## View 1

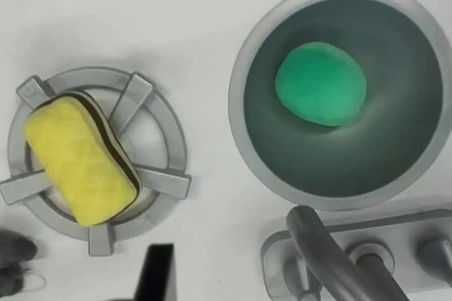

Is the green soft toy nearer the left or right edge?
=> right
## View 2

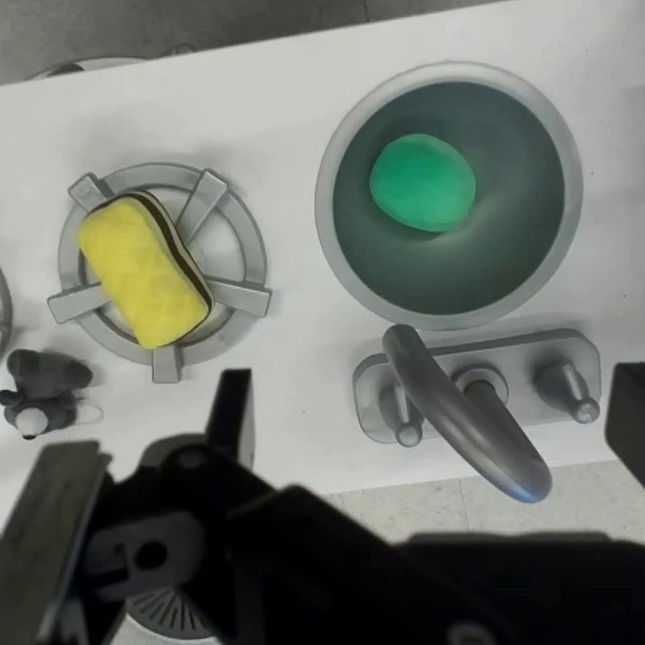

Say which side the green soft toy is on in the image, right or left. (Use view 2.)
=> right
